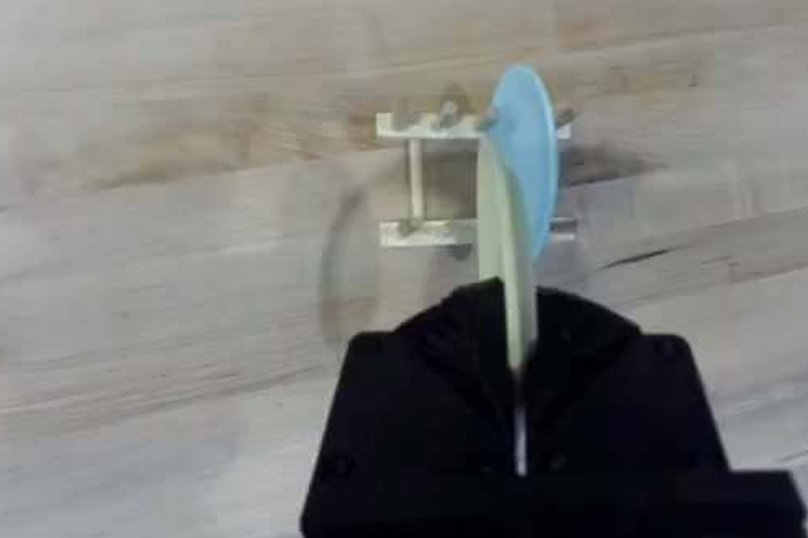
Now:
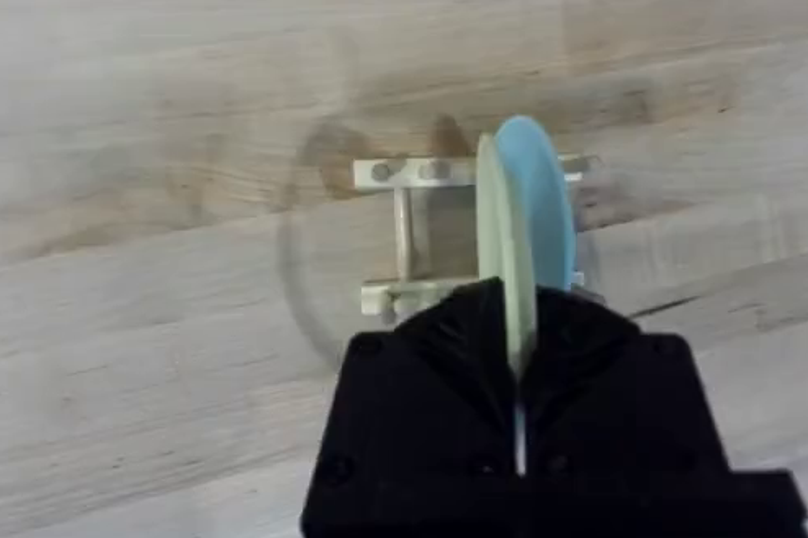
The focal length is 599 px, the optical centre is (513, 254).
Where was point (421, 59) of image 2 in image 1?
[434, 35]
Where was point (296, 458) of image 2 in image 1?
[320, 376]
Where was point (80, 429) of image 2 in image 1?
[134, 340]
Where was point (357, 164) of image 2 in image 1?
[379, 116]
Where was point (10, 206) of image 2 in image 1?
[89, 146]
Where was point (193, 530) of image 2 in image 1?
[226, 438]
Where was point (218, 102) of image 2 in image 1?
[264, 65]
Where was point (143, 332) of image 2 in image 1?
[192, 257]
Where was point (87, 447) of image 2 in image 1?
[139, 356]
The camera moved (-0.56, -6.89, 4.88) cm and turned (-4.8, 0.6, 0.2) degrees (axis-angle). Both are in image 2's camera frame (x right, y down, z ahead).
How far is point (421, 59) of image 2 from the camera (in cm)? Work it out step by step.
Same point in image 1: (434, 35)
Lens distortion: small
Without the rotation = (434, 35) rotated by (4.8, -0.6, -0.2) degrees = (424, -24)
Parallax in y = -24 − 59 = -83 px
Pixels from centre = -24 − 254 = -278 px
Depth = (focal length × move down − pixels from centre × move ahead) ÷ parallax = (599 × (-6.89) − (-278) × 4.88) ÷ (-83) = (-4127.11 − (-1356.64)) ÷ (-83) = -2770.47 ÷ (-83) = 33.4 cm
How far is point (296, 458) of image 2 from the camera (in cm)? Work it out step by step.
Same point in image 1: (320, 376)
Lens distortion: small
Without the rotation = (320, 376) rotated by (4.8, -0.6, -0.2) degrees = (316, 325)
Parallax in y = 325 − 458 = -133 px
Pixels from centre = 325 − 254 = 71 px
Depth = (focal length × move down − pixels from centre × move ahead) ÷ parallax = (599 × (-6.89) − 71 × 4.88) ÷ (-133) = (-4127.11 − 346.48) ÷ (-133) = -4473.59 ÷ (-133) = 33.6 cm
